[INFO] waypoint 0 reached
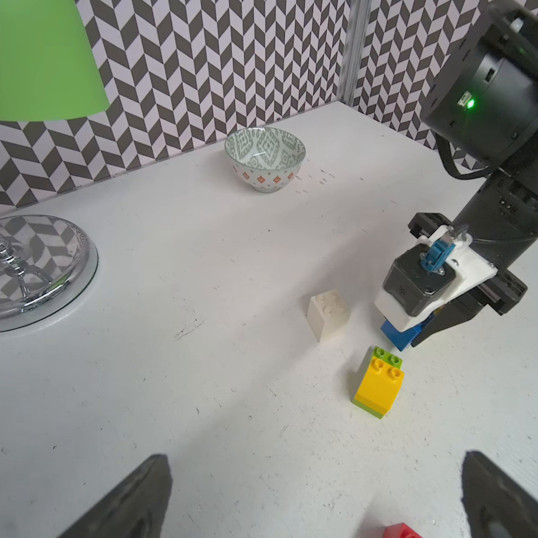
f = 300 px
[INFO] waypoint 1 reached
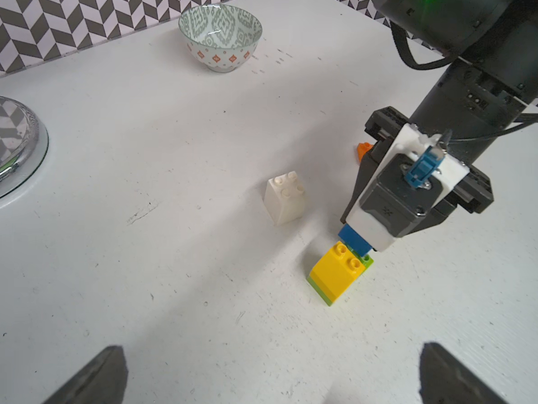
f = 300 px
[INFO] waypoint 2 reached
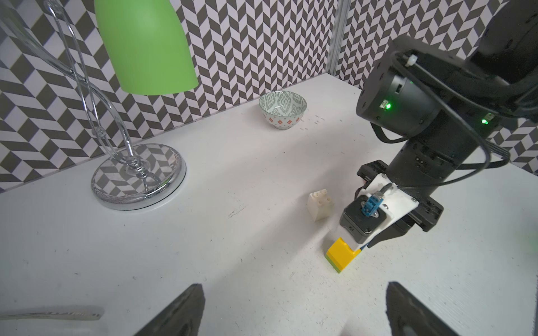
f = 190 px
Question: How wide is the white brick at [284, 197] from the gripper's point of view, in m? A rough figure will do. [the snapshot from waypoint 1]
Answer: about 0.04 meters

